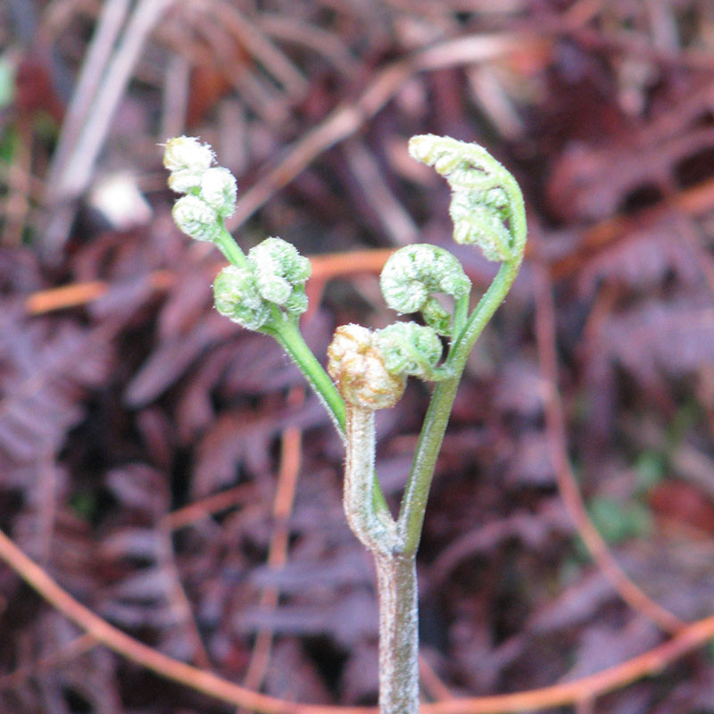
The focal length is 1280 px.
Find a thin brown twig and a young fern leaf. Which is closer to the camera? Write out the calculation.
Thin brown twig: pixel (566, 468), depth ~ 43.5 cm
Young fern leaf: pixel (477, 195), depth ~ 25.5 cm
Compare the depths: 25.5 < 43.5
Answer: young fern leaf
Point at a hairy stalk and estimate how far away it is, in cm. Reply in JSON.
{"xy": [443, 409], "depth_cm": 25.9}
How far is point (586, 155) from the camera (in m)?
0.47
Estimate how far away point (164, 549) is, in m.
0.40
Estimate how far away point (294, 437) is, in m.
0.42
